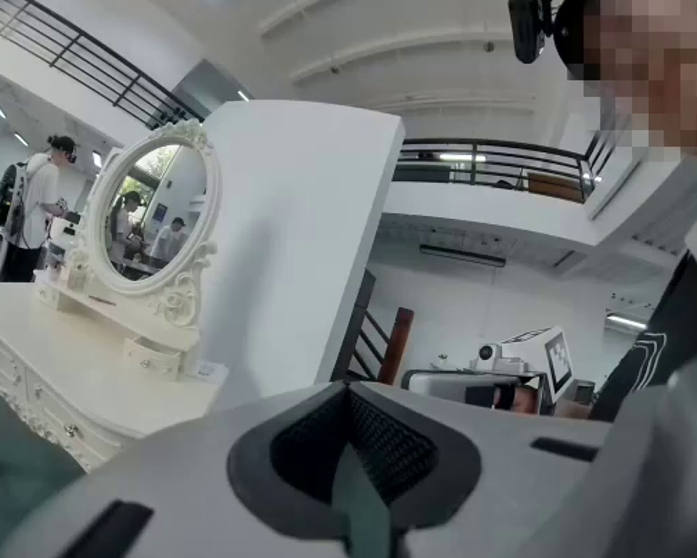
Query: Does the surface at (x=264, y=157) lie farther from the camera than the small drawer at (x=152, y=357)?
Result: yes
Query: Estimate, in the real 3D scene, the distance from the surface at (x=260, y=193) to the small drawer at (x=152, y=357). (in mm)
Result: 980 mm
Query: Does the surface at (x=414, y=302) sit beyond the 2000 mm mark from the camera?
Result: yes
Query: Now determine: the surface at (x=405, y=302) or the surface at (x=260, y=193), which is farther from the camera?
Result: the surface at (x=405, y=302)
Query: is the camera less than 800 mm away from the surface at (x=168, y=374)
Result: yes
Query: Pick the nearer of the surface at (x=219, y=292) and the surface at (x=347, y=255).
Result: the surface at (x=347, y=255)
